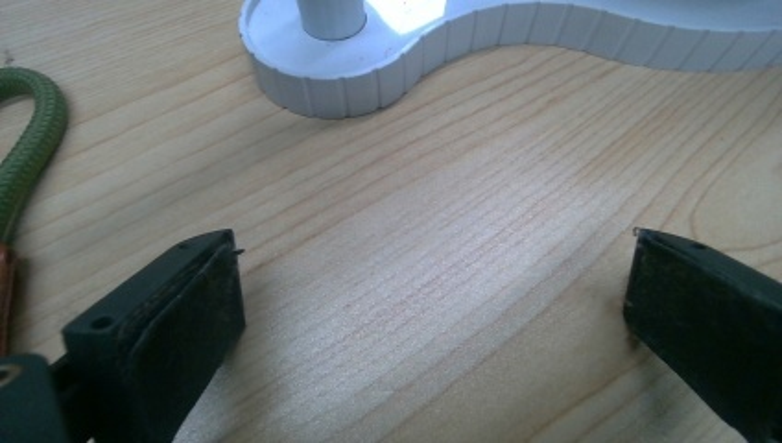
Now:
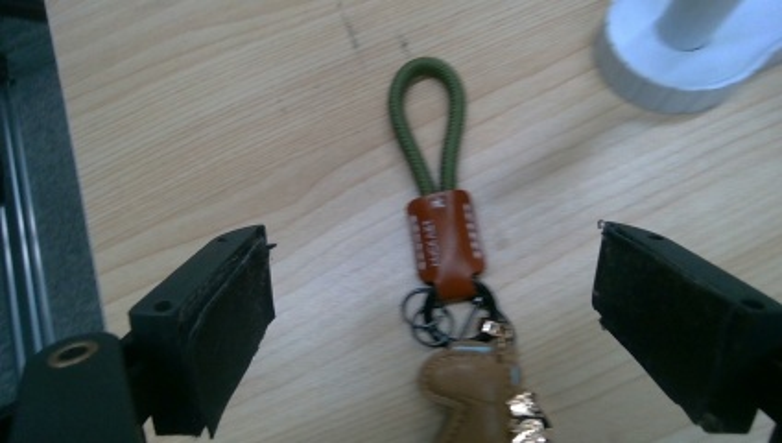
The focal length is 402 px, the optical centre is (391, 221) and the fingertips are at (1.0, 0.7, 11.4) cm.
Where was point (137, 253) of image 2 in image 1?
out of view
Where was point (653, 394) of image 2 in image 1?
out of view
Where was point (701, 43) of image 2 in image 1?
[355, 30]
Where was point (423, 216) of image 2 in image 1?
out of view
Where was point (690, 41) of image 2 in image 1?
[339, 27]
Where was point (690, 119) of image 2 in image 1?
[358, 122]
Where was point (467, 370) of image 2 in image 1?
out of view
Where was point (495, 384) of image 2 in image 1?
out of view
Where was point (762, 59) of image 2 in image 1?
[413, 42]
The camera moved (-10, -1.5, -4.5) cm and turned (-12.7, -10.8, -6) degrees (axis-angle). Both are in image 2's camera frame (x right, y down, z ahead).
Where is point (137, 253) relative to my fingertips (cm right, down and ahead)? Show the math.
Match in image 1: out of view, so can't triangulate
Depth ≈ 17.5 cm
Right of the camera = (x - centre x) * depth / focal length = (137 - 391) * 17.5 / 402 = -11.1 cm
Down from the camera = (y - centre y) * depth / focal length = (253 - 221) * 17.5 / 402 = 1.4 cm
Offset = (right, down, depth) - fingertips = (-11.1, 1.4, 17.5) - (1.0, 0.7, 11.4) = (-12.1, 0.7, 6.1) cm
Between the fingers? no
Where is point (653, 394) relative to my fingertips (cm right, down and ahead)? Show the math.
Match in image 1: out of view, so can't triangulate
Depth ≈ 13.3 cm
Right of the camera ≈ 8.8 cm
Down from the camera ≈ 5.8 cm
Offset = (right, down, depth) - fingertips = (8.8, 5.8, 13.3) - (1.0, 0.7, 11.4) = (7.8, 5.1, 1.9) cm
Between the fingers? no
